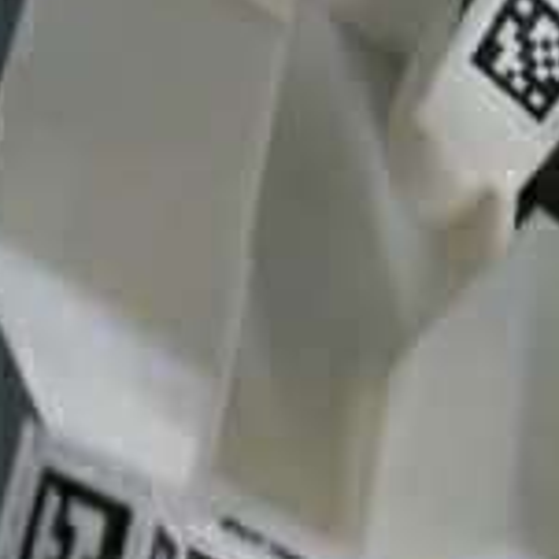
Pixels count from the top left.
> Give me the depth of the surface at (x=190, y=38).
0.08 m
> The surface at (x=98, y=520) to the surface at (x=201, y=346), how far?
0.06 m
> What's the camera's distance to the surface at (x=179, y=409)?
0.08 m
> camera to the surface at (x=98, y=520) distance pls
0.12 m
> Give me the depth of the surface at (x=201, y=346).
0.07 m
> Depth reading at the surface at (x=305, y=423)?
0.15 m
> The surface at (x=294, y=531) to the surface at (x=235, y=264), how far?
0.07 m
